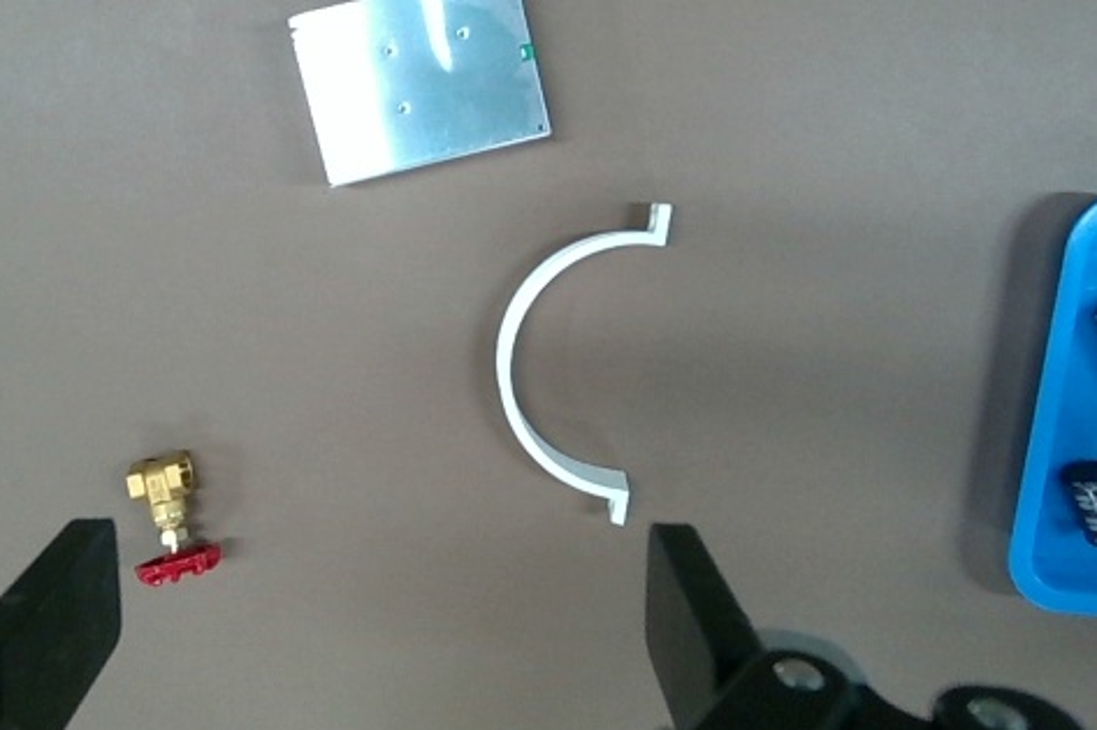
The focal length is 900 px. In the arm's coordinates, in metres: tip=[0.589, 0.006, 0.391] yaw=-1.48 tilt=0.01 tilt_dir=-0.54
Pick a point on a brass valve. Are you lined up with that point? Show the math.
Brass valve: at (168, 494)
Where the gripper would land: (417, 284)
Offset right in the picture ≈ -0.157 m
Offset up in the picture ≈ -0.124 m
Picture right, in the arm's axes = (cos(yaw), sin(yaw)) = (cos(-1.48), sin(-1.48)) = (0.091, -0.996)
Picture up, in the arm's axes = (-sin(yaw), cos(yaw)) = (0.996, 0.091)
Move = offset right × picture right + offset up × picture up = -0.157 × (0.091, -0.996) + (-0.124) × (0.996, 0.091) = (-0.138, 0.145) m
New position = tip + move = (0.589, 0.006) + (-0.138, 0.145) = (0.451, 0.151) m
Distance to move = √((-0.138)² + 0.145²) = 0.200 m
Lined up (within 0.02 m)? 0.200 ≥ 0.02, so no
